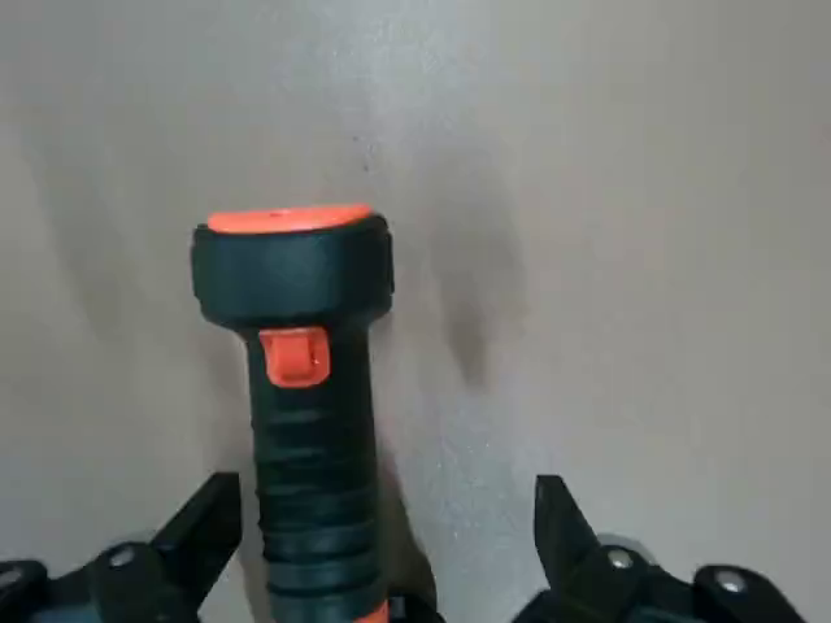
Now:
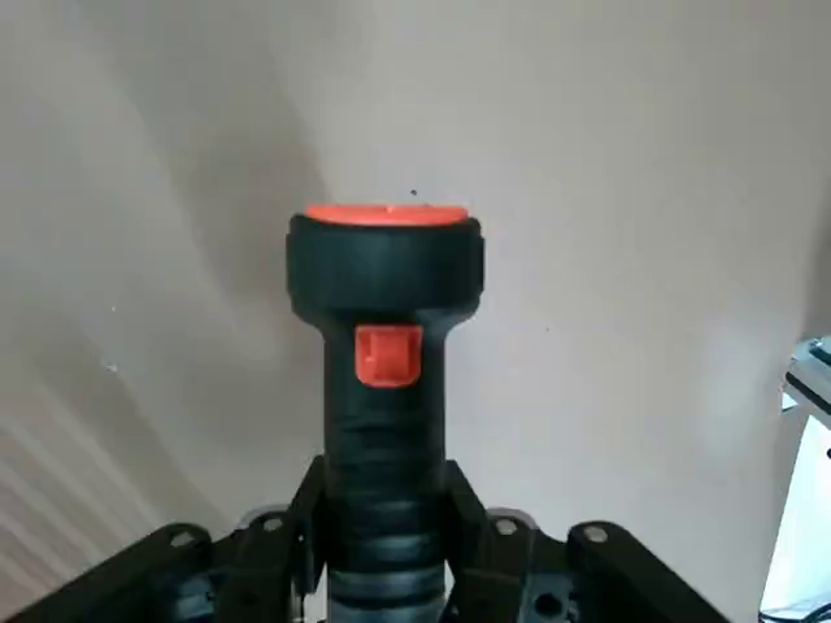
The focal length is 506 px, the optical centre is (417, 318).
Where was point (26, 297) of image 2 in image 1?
out of view
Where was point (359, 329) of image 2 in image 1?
moved
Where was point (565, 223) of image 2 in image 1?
out of view
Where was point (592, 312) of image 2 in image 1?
out of view
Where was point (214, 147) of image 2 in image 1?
out of view
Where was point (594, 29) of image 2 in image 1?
out of view
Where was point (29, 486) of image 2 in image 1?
out of view
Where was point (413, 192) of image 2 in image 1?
out of view
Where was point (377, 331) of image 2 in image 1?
moved
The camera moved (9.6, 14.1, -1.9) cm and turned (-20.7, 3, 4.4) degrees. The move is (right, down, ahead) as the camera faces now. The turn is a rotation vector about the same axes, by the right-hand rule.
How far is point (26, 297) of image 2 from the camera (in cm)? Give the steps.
Match in image 1: out of view, so can't triangulate
Depth ≈ 28.8 cm
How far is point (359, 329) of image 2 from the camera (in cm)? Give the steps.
Match in image 1: it moved, so can't triangulate
Depth ≈ 11.1 cm
